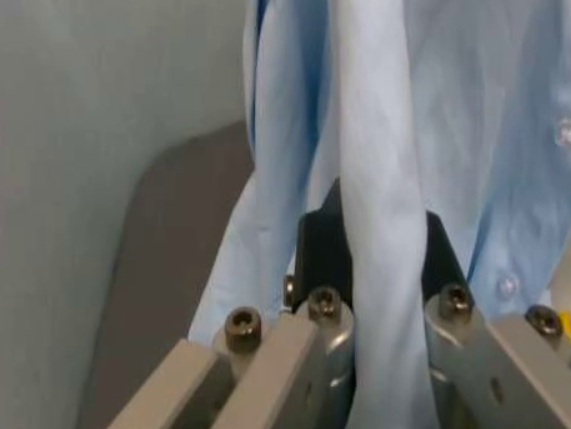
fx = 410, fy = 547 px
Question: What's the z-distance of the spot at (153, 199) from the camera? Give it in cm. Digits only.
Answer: 72.4

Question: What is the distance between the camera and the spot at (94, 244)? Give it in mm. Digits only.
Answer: 649

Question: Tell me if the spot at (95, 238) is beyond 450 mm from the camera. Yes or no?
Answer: yes

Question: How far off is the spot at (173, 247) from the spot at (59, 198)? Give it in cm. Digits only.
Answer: 16.3

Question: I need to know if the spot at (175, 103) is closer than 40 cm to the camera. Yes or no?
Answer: no

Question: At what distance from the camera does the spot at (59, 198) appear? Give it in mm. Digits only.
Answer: 595

